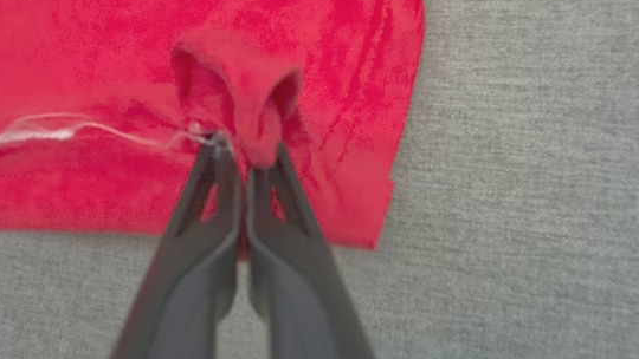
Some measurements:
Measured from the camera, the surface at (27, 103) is 18 centimetres away.
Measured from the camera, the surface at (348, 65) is 16 centimetres away.
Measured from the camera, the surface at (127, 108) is 17 centimetres away.
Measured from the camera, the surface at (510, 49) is 16 centimetres away.
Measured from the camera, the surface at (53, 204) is 18 centimetres away.
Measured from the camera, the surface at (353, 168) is 16 centimetres away.
